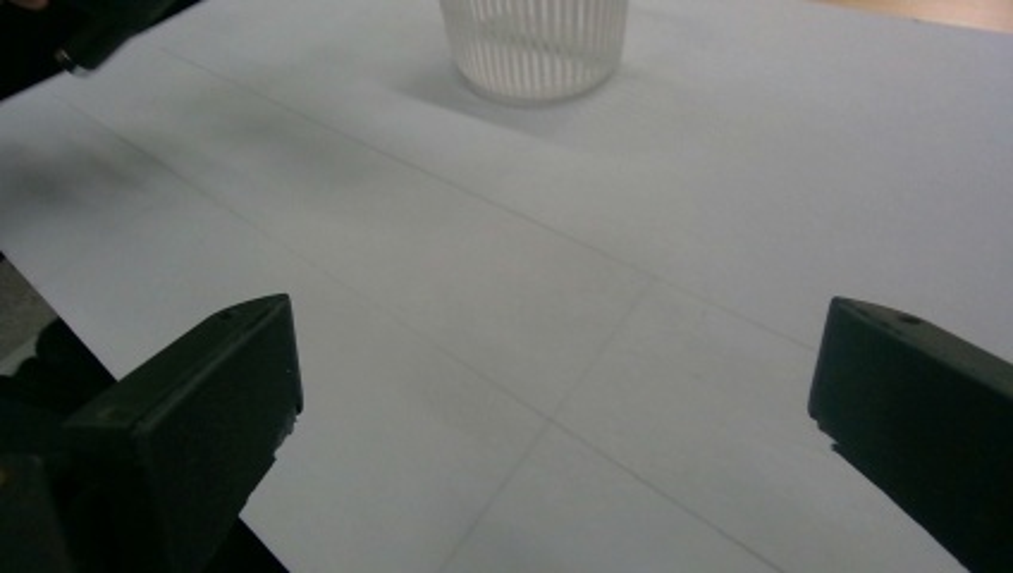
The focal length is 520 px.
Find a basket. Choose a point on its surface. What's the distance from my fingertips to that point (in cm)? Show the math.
Where the fingertips would meet: at (546, 325), depth ≈ 11.2 cm
Basket: at (533, 48), depth ≈ 32.3 cm
Forward = object depth - fingertip depth = 32.3 - 11.2 = 21.1 cm
Right of the fingertips ≈ 0.9 cm
Down from the fingertips ≈ -15.8 cm
Distance = √(forward² + right² + down²) = √(21.1² + 0.9² + (-15.8)²) = 26.4 cm
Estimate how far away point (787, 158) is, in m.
0.299
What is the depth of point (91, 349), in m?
0.281
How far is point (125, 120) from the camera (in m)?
0.414
